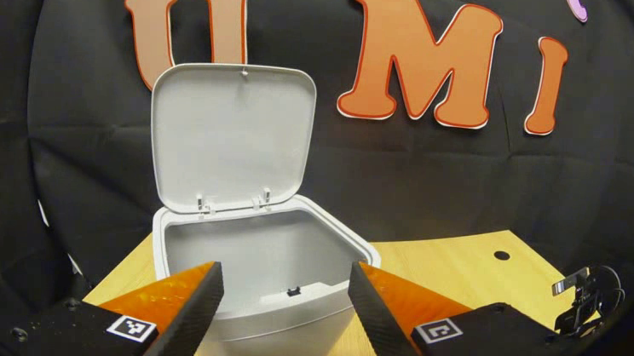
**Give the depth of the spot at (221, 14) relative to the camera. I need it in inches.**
15.6 inches or so.

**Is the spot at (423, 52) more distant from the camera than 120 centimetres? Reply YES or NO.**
NO

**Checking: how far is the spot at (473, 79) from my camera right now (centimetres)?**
Depth: 50.8 centimetres.

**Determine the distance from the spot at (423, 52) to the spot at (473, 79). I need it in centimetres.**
Roughly 14.7 centimetres in a straight line.

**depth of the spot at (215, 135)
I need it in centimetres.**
It's roughly 31.5 centimetres from the lens.

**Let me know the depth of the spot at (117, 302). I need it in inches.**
Around 3.2 inches.

